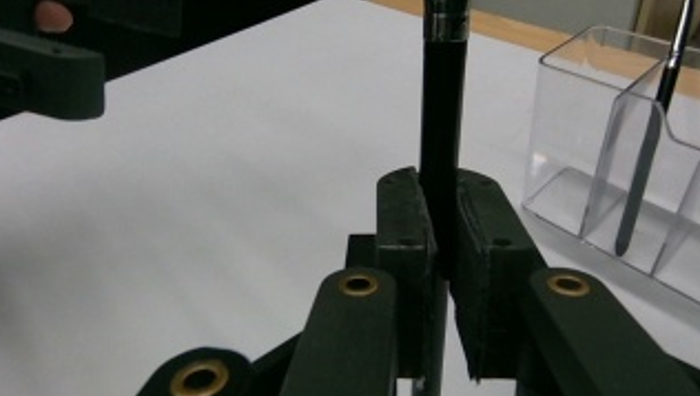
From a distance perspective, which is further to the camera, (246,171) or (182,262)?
(246,171)

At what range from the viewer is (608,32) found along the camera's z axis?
0.248 meters

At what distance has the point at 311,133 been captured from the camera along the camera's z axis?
1.278 ft

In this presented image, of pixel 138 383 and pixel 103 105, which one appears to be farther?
pixel 138 383

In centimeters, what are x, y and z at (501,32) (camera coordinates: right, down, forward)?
(17.6, -19.3, 53.7)

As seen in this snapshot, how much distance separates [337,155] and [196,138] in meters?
0.126

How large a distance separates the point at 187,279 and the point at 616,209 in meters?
0.241

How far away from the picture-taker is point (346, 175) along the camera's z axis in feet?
1.126

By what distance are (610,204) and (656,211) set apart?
24 millimetres

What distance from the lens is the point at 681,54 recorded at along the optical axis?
0.220 meters

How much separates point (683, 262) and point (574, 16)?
4.657 feet

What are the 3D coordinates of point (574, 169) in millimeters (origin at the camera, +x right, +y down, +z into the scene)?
(120, -15, 246)

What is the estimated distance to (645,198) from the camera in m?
0.221

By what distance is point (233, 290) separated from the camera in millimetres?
279

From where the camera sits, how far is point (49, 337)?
0.271 metres

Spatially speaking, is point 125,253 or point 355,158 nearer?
point 125,253

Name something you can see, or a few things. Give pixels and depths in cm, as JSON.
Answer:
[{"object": "pen", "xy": [444, 80], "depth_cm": 7.4}]

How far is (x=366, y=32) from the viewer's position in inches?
20.94
